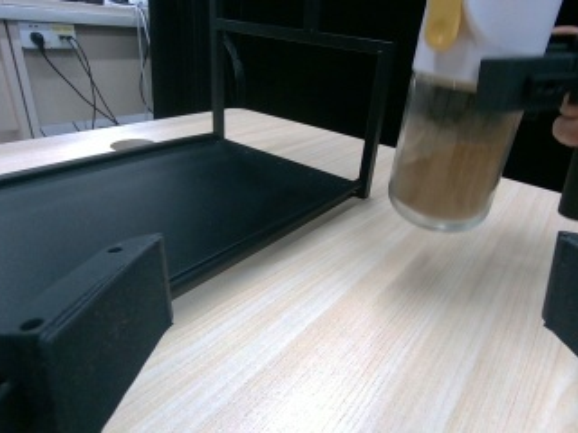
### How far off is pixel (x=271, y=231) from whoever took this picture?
approximately 27.5 cm

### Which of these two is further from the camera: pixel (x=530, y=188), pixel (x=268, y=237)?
pixel (x=530, y=188)

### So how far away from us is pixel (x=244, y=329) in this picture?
approximately 20.3 cm

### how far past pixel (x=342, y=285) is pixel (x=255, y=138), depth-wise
approximately 25.5 cm

